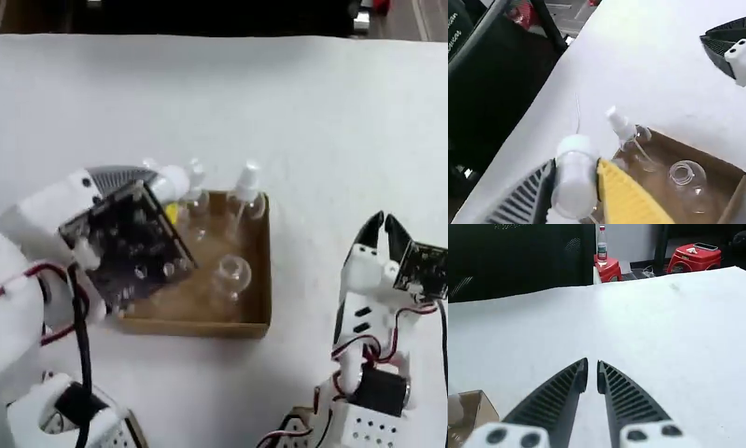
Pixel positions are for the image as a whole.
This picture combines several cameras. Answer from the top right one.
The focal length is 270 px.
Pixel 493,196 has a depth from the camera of 50.6 cm.
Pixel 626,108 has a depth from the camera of 48.4 cm.
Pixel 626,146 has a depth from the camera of 34.6 cm.
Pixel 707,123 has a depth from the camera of 40.8 cm.
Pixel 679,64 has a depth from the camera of 48.6 cm.
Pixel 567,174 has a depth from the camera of 11.8 cm.
